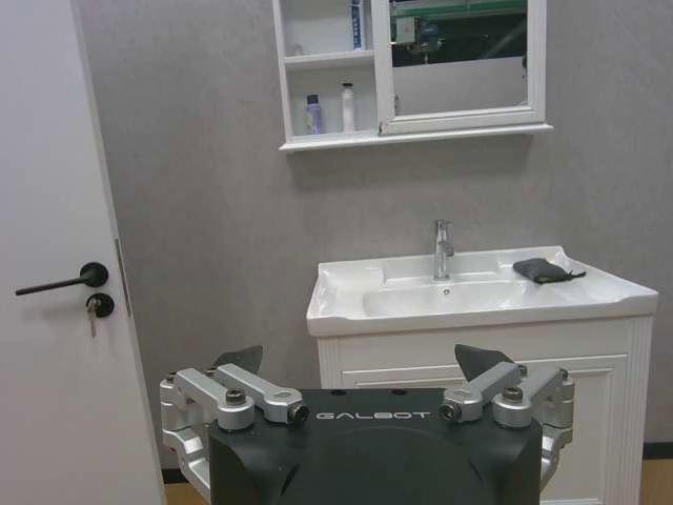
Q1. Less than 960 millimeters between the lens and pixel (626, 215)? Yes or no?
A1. No

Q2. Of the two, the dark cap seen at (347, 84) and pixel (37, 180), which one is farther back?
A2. The dark cap seen at (347, 84)

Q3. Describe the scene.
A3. A white vanity with a sink and a chrome faucet stands against a grey wall, with a dark cloth-like item on its right side. Above it hangs a white mirrored cabinet with a few toiletries on its open shelves. A white door is on the left, and a dark gripper labelled GALBOT is in the foreground.

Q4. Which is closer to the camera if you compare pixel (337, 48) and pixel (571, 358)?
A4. Pixel (571, 358)

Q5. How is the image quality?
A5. The room is evenly but somewhat dimly lit, and the picture is a little soft.

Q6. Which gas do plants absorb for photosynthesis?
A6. Carbon dioxide

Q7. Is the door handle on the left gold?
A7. No, the door handle is black.

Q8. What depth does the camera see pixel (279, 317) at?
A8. ~1324 millimeters

